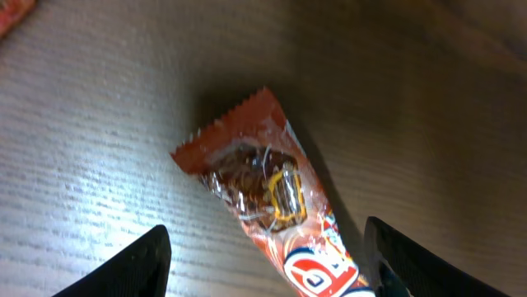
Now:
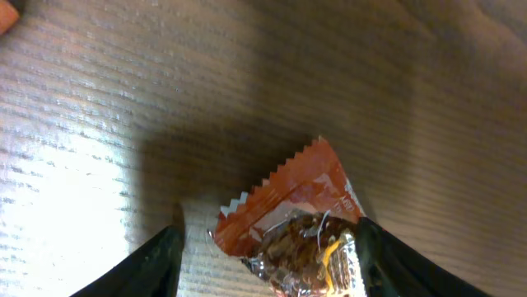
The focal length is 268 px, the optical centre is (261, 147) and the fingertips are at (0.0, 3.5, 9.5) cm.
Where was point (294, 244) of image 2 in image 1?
[241, 169]
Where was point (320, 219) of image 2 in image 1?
[263, 151]
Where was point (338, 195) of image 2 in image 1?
[278, 133]
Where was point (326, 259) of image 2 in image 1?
[272, 185]
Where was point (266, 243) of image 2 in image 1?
[217, 166]
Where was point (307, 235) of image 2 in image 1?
[254, 164]
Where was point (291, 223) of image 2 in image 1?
[237, 152]
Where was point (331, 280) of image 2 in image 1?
[277, 203]
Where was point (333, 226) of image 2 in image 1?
[276, 158]
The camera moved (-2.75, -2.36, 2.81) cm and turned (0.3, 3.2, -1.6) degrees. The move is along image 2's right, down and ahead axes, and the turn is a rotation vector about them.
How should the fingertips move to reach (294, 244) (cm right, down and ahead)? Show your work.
Match in image 1: (241, 169)
Lens distortion: small
With the camera's turn undone = (241, 169) rotated by (-0.3, -3.2, 1.6) degrees = (225, 170)
Disparity in y = 170 - 244 = -74 px
Pixels from centre = 170 - 147 = 23 px
Depth = (focal length × move down - pixels from centre × move ahead) / disparity = (268 × (-2.36) - 23 × 2.81) / (-74) = (-632.48 - 64.63) / (-74) = -697.11 / (-74) = 9.4 cm
Right of the camera = (x - centre x) × depth / focal length = (294 - 261) × 9.4 / 268 = 1.2 cm
Down from the camera = (y - centre y) × depth / focal length = (244 - 147) × 9.4 / 268 = 3.4 cm
Offset = (right, down, depth) - fingertips = (1.2, 3.4, 9.4) - (0.0, 3.5, 9.5) = (1.2, -0.1, -0.1) cm
Between the fingers? yes
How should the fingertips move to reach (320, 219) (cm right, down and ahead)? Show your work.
Match in image 1: (263, 151)
Lens distortion: small
With the camera's turn undone = (263, 151) rotated by (-0.3, -3.2, 1.6) degrees = (248, 152)
Disparity in x = 248 - 320 = -72 px
Pixels from centre = 248 - 261 = -13 px
Depth = (focal length × move right - pixels from centre × move ahead) / disparity = (268 × (-2.75) - (-13) × 2.81) / (-72) = (-737 - (-36.53)) / (-72) = -700.47 / (-72) = 9.7 cm
Right of the camera = (x - centre x) × depth / focal length = (320 - 261) × 9.7 / 268 = 2.1 cm
Down from the camera = (y - centre y) × depth / focal length = (219 - 147) × 9.7 / 268 = 2.6 cm
Offset = (right, down, depth) - fingertips = (2.1, 2.6, 9.7) - (0.0, 3.5, 9.5) = (2.1, -0.9, 0.2) cm
Between the fingers? maybe
